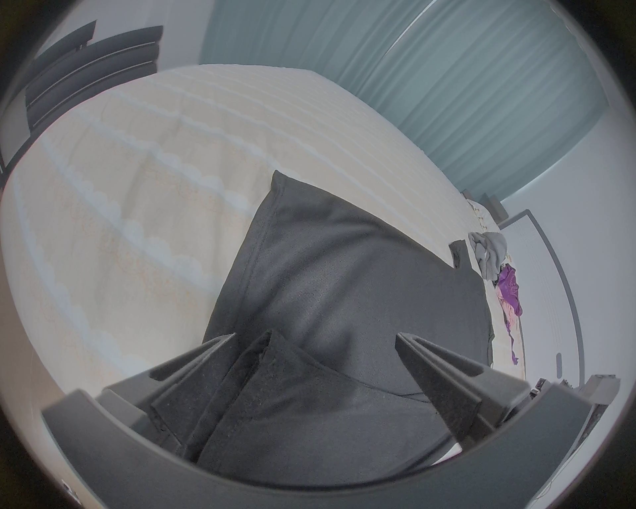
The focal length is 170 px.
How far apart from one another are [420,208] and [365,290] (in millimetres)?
308

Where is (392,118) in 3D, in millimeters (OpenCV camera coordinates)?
(595, -1080, 1074)

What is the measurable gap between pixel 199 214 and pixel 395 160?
0.511 meters

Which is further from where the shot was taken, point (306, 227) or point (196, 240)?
point (306, 227)

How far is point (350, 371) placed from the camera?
4.79 inches

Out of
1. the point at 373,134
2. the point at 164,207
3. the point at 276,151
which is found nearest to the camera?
the point at 164,207

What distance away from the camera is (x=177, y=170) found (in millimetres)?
127

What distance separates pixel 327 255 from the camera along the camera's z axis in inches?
6.37

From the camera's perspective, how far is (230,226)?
0.442 feet

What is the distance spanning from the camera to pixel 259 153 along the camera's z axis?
188mm

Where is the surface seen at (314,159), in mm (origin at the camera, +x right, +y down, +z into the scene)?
(-4, -142, 236)

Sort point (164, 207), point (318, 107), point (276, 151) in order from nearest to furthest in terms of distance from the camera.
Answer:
point (164, 207), point (276, 151), point (318, 107)

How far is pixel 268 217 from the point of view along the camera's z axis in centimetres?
14.9

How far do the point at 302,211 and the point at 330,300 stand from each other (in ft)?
0.291

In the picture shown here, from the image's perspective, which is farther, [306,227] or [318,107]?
[318,107]

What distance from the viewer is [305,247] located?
0.155 meters

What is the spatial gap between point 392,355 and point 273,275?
13.9 cm

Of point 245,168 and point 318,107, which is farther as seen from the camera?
point 318,107

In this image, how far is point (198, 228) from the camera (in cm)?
12.0

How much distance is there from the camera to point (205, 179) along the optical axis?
5.46 inches

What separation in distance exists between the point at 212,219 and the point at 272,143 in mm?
148

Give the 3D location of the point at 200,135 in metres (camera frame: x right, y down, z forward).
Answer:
(-0.143, -0.146, 0.158)

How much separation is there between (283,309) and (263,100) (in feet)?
1.274
